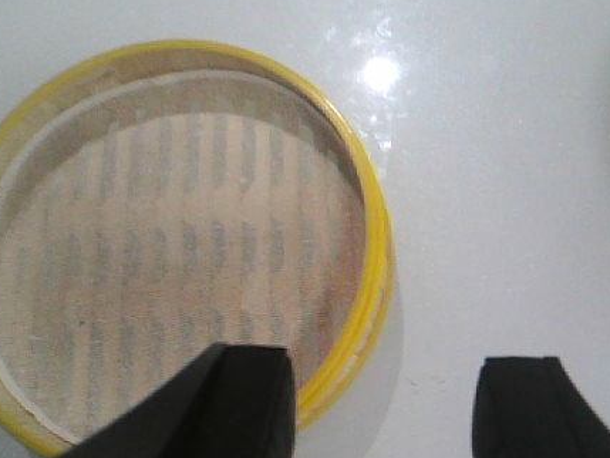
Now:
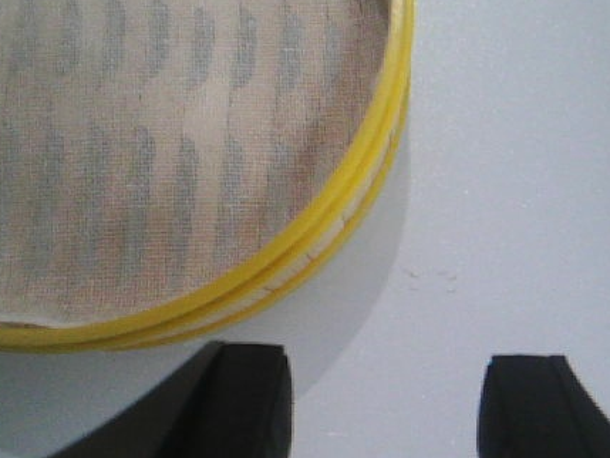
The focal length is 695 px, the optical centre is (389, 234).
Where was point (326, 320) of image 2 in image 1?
[356, 426]
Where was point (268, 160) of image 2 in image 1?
[300, 319]
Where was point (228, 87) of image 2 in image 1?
[268, 273]
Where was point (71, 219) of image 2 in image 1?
hidden
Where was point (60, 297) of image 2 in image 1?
hidden
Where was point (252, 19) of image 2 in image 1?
[279, 224]
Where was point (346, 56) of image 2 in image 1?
[344, 240]
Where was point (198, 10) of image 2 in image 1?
[242, 224]
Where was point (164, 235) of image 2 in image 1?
hidden
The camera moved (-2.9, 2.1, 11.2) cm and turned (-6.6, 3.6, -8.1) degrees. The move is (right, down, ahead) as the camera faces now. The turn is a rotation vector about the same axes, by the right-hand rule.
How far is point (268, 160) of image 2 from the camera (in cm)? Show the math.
In image 1: (300, 319)
Lens distortion: small
With the camera's turn undone = (300, 319) rotated by (6.6, -3.6, 8.1) degrees = (250, 223)
Shift in y = 223 - 160 = 63 px
Pixels from centre = 223 - 234 = -11 px
Depth = (focal length * move down - pixels from centre * move ahead) / shift = (695 * 2.1 - (-11) * 11.2) / 63 = (1459.5 - (-123.2)) / 63 = 1582.7 / 63 = 25.1 cm
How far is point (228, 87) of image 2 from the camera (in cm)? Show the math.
In image 1: (268, 273)
Lens distortion: small
With the camera's turn undone = (268, 273) rotated by (6.6, -3.6, 8.1) degrees = (224, 172)
Shift in y = 172 - 87 = 85 px
Pixels from centre = 172 - 234 = -62 px
Depth = (focal length * move down - pixels from centre * move ahead) / shift = (695 * 2.1 - (-62) * 11.2) / 85 = (1459.5 - (-694.4)) / 85 = 2153.9 / 85 = 25.3 cm
